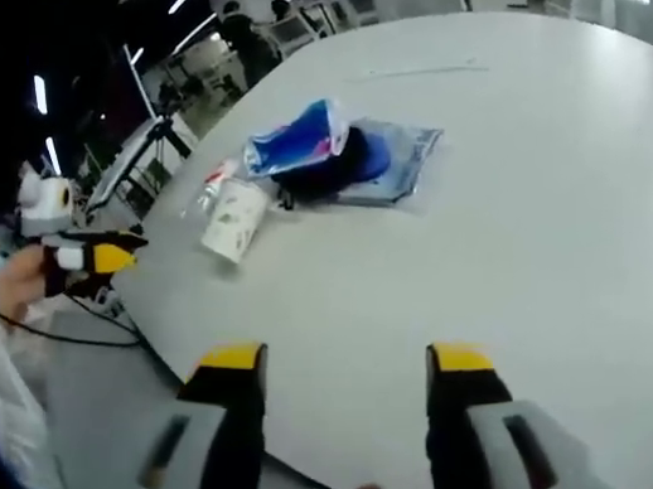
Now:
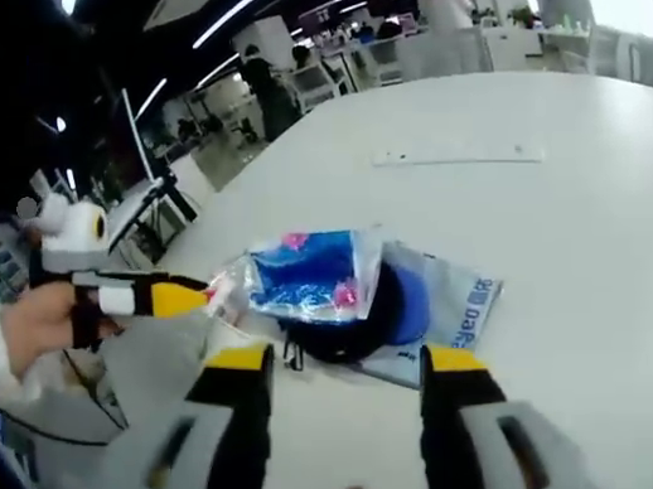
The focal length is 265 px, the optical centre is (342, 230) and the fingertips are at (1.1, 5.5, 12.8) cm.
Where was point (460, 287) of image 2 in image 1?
[411, 136]
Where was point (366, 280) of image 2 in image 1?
[338, 132]
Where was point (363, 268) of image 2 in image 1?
[336, 123]
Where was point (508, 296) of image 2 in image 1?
[449, 149]
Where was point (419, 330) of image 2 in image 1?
[380, 167]
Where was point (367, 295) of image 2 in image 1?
[339, 141]
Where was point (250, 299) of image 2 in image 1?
[249, 170]
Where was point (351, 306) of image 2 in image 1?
[327, 150]
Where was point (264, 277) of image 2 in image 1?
[261, 153]
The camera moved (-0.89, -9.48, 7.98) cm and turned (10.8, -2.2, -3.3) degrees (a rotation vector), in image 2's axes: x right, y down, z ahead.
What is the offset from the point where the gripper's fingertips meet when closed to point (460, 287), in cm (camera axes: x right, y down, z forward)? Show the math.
Match in image 1: (411, 136)
Lens distortion: too large to triangulate
Estimated depth ≈ 20.5 cm
Right of the camera ≈ 10.0 cm
Down from the camera ≈ 4.9 cm
Offset = (right, down, depth) - fingertips = (10.0, 4.9, 20.5) - (1.1, 5.5, 12.8) = (8.9, -0.6, 7.7) cm
Between the fingers? no
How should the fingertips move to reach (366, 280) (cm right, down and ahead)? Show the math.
Match in image 1: (338, 132)
Lens distortion: too large to triangulate
Estimated depth ≈ 21.5 cm
Right of the camera = (x - centre x) · depth / focal length = (366 - 342) · 21.5 / 265 = 1.9 cm
Down from the camera = (y - centre y) · depth / focal length = (280 - 230) · 21.5 / 265 = 4.1 cm
Offset = (right, down, depth) - fingertips = (1.9, 4.1, 21.5) - (1.1, 5.5, 12.8) = (0.8, -1.4, 8.7) cm
Between the fingers? no
